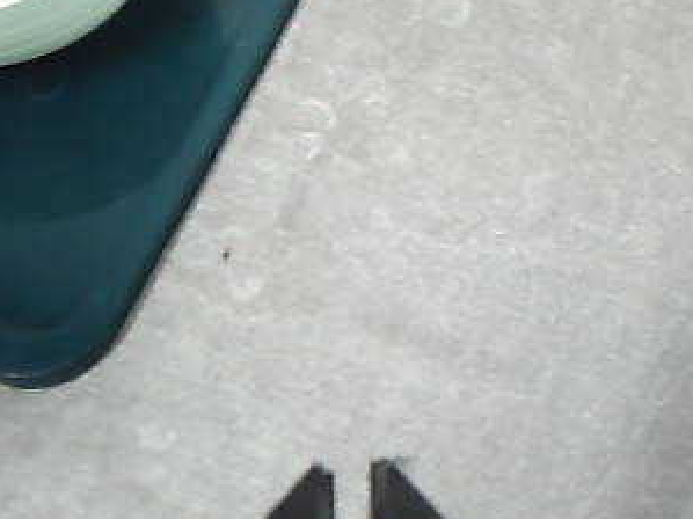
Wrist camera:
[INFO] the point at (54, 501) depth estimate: 11.4 in
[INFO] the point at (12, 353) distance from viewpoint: 11.8 in
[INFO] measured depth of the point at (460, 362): 11.9 in
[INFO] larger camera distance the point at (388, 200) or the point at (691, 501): The point at (388, 200)
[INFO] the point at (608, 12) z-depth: 14.0 in
